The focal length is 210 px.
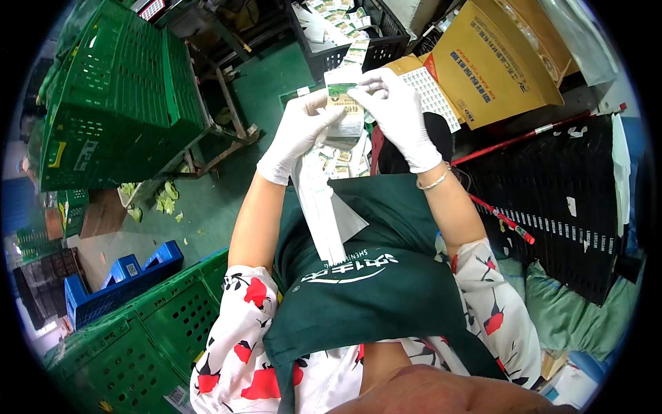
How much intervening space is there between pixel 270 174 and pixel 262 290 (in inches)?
6.69

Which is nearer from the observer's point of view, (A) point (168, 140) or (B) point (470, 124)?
(A) point (168, 140)

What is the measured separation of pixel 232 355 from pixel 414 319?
0.202 m

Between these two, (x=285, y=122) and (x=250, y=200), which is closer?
(x=285, y=122)

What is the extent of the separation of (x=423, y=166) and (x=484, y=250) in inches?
7.12

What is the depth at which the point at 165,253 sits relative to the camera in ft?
3.931

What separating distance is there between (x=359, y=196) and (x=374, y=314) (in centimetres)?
32.7

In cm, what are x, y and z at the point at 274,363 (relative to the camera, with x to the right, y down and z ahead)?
(-5.5, 16.8, 17.5)

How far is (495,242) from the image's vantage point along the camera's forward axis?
964mm

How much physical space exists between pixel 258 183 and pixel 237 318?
0.193m

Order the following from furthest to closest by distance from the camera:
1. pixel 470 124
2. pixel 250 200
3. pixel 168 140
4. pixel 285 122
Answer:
pixel 470 124, pixel 168 140, pixel 250 200, pixel 285 122

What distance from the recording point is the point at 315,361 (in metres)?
0.180

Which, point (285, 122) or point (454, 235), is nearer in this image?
point (285, 122)

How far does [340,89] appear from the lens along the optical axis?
27.8 cm

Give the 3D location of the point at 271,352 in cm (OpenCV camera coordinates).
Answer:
(-6.1, 16.1, 18.7)

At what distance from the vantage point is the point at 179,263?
1.227 metres

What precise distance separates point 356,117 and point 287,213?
1.007 feet

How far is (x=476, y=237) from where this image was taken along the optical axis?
30.3cm

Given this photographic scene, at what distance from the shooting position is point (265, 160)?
0.978 feet

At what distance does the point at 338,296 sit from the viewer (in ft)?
0.781

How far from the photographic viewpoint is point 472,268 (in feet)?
0.834

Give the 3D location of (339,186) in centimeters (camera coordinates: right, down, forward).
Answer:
(3.1, -4.6, 51.6)

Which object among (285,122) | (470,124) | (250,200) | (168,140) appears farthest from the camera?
(470,124)
